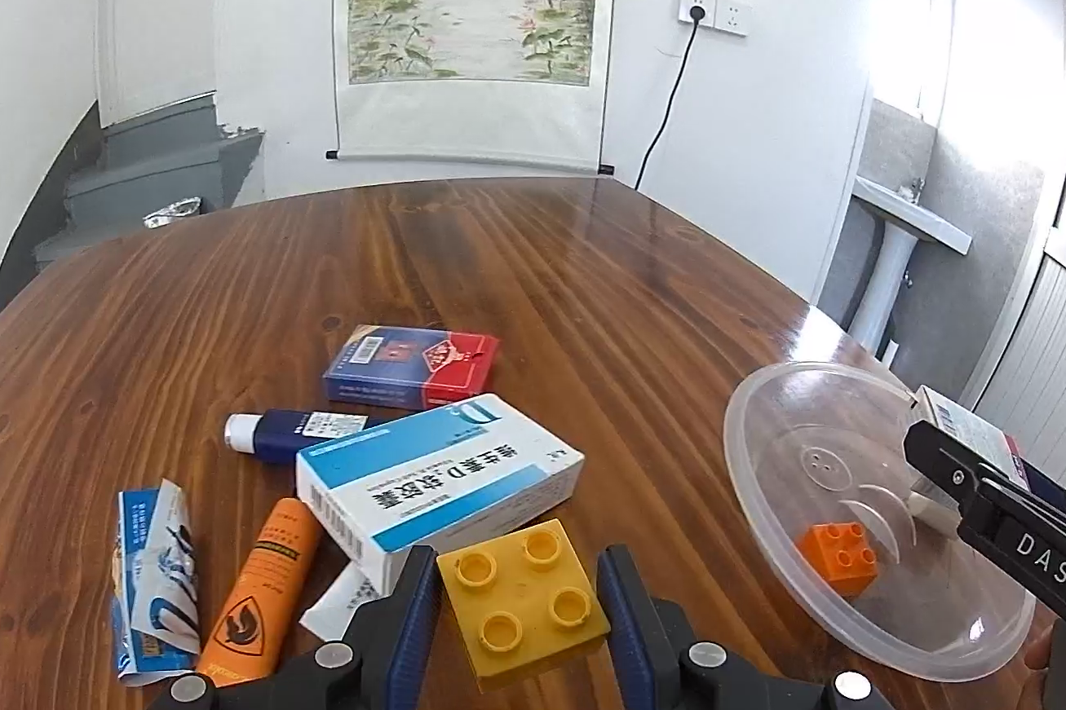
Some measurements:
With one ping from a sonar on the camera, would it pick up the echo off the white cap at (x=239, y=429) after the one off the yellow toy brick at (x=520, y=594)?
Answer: Yes.
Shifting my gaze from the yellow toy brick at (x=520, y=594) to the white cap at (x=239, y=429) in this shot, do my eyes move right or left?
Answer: Left.
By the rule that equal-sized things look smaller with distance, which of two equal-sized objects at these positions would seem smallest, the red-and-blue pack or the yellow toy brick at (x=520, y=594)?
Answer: The red-and-blue pack.
